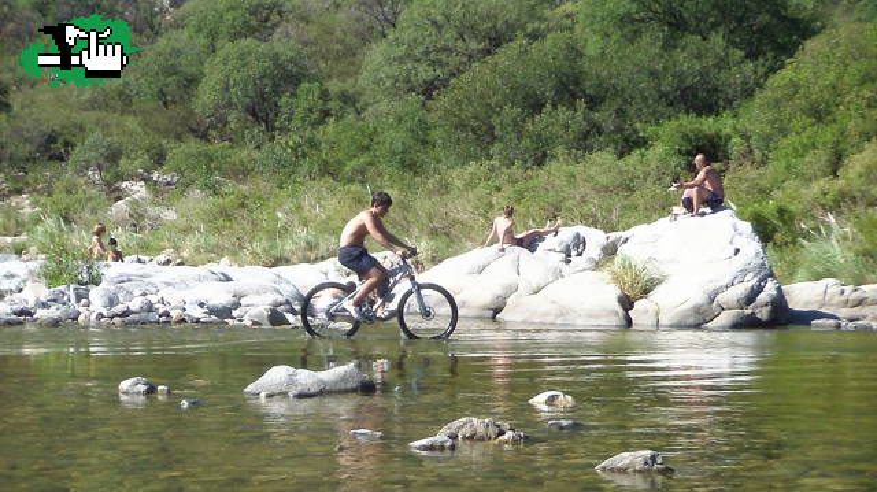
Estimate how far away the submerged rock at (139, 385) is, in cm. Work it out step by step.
Opposite edges: (117, 387), (156, 387)
Actual size ≈ 34.8 cm
Apparent size = 156 - 117 = 39 px
Focal length ≈ 1390 px
Distance from the camera = focal length * actual size / apparent size = 1390 * 34.8 / 39 = 1240.3 cm
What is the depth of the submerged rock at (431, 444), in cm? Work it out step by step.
Opposite edges: (407, 445), (455, 441)
Actual size ≈ 31.6 cm
Apparent size = sqrt((455 - 407)^2 + (445 - 441)^2) = 48 px
Distance from the camera = focal length * actual size / apparent size = 1390 * 31.6 / 48 = 915.1 cm
